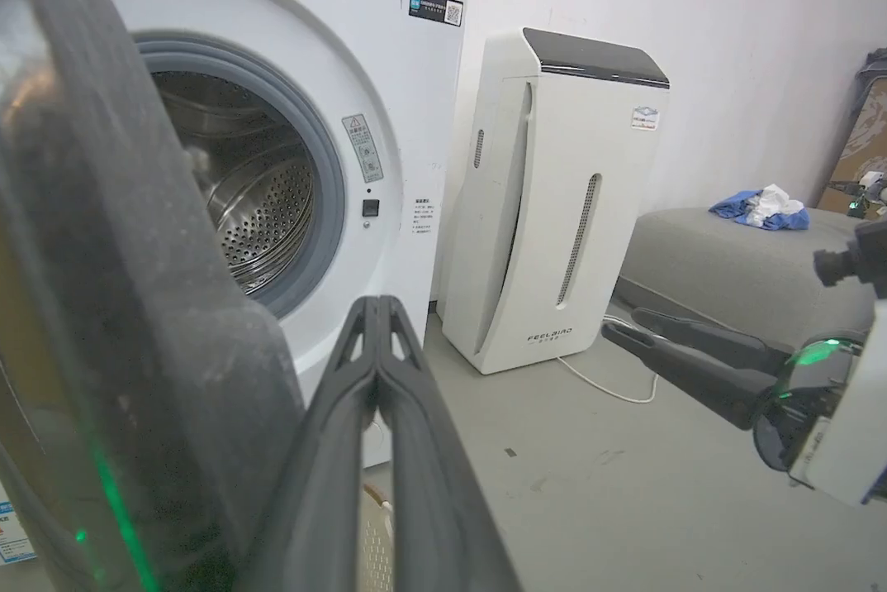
- The white FEELBIRD appliance — how wide is it in reality in cm?
= 41
- Report the longest visible dimension of the white FEELBIRD appliance. (in cm)
= 74
- The white FEELBIRD appliance or the grey couch, farther from camera?
= grey couch
